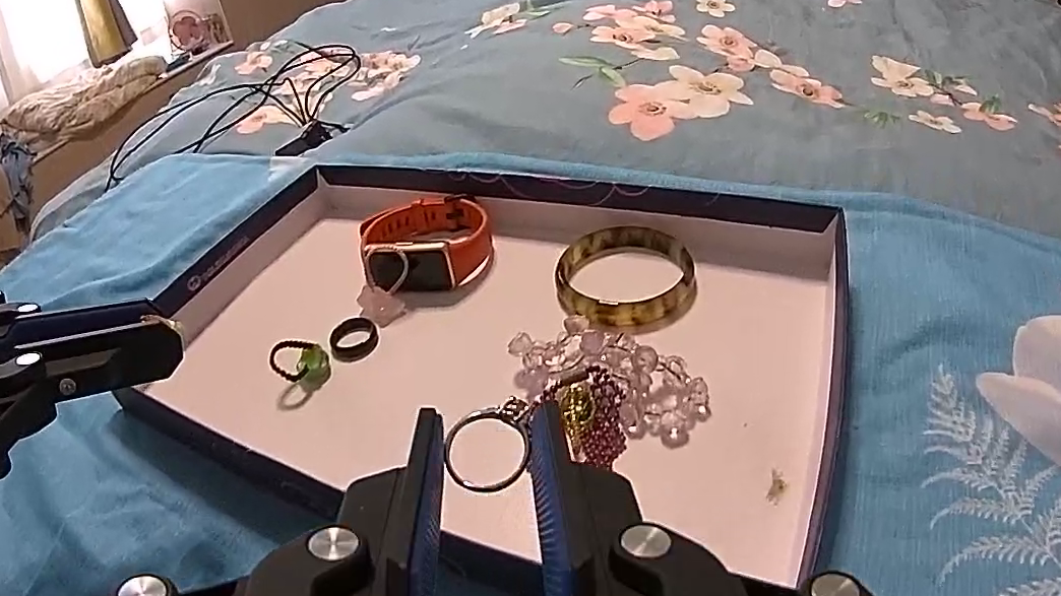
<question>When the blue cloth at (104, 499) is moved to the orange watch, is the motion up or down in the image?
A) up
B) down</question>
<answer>A</answer>
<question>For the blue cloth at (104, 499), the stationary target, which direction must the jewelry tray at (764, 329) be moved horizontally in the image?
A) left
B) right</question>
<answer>A</answer>
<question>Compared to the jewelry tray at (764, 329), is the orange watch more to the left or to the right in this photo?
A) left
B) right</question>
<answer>A</answer>
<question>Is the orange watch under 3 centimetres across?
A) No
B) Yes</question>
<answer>A</answer>
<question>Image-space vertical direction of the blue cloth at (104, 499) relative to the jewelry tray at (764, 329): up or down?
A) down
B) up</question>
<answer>A</answer>
